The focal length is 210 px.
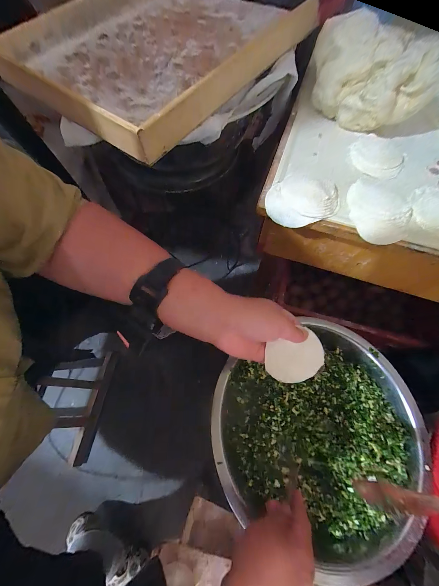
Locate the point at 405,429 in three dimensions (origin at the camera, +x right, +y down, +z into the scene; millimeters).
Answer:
(320, 233, 365)

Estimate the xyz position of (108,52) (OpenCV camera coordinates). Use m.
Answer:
(-0.198, -0.430, 0.380)

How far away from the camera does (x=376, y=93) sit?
29.4 cm

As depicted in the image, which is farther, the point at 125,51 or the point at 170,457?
the point at 170,457

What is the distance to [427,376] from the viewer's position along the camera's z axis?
0.459 meters

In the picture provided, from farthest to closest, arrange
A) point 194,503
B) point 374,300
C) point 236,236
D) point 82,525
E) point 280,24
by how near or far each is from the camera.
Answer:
point 236,236
point 374,300
point 82,525
point 194,503
point 280,24

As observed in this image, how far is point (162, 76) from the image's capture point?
366 mm

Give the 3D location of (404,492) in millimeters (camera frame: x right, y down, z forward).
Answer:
(185, 200, 213)

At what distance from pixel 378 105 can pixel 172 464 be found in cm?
94.8

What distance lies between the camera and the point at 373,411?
36.2 centimetres

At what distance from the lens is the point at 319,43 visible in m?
0.334

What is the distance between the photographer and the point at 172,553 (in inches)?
11.55

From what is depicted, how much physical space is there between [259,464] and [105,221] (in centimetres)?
43.3

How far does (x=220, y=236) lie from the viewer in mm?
963

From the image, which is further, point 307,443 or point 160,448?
point 160,448

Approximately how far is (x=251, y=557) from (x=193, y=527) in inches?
5.80

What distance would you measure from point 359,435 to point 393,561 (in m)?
0.137

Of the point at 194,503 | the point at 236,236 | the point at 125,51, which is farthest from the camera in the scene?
the point at 236,236

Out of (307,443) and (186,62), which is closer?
(307,443)

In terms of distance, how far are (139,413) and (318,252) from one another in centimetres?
73.3

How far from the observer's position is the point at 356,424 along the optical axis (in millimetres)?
354

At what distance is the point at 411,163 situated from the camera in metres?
0.333

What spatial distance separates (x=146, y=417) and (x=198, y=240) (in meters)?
0.732
